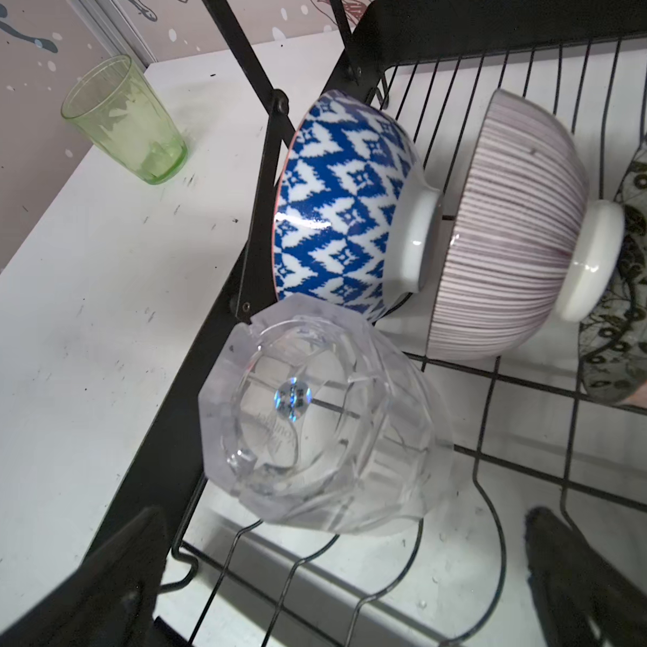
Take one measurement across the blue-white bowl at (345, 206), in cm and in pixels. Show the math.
Actual size ≈ 6.8 cm
Edges: (278, 189), (430, 224)
Size in pixels = √((430 - 278)² + (224 - 189)²) = 156 px
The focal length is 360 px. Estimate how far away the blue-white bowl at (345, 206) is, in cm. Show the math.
Distance from the camera = focal length · actual size / size in pixels = 360 · 6.8 / 156 = 15.7 cm
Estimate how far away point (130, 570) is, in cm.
7.8
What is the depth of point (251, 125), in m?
0.39
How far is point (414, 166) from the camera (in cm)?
16.7
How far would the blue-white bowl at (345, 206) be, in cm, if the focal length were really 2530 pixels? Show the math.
Distance from the camera = focal length · actual size / size in pixels = 2530 · 6.8 / 156 = 110.3 cm
